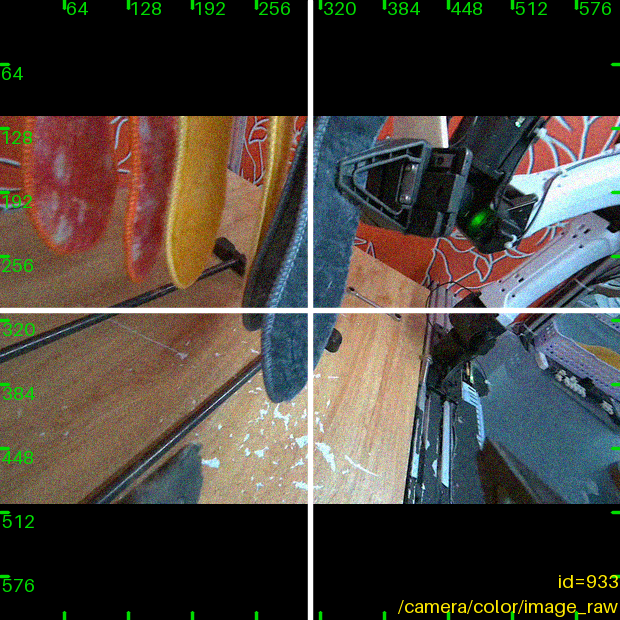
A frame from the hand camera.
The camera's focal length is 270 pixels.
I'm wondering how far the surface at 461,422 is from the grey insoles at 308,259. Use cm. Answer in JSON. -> {"answer_cm": 43.5}
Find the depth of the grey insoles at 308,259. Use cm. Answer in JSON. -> {"answer_cm": 19.4}
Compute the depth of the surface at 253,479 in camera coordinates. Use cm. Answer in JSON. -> {"answer_cm": 31.2}
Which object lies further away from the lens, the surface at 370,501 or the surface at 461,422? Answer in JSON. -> {"answer": "surface at 461,422"}
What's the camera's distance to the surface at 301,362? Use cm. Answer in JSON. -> {"answer_cm": 23.3}
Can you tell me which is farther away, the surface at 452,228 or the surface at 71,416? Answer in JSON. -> {"answer": "surface at 71,416"}
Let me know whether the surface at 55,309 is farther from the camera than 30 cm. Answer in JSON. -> {"answer": true}
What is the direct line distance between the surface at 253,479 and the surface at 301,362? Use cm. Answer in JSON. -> {"answer_cm": 16.7}
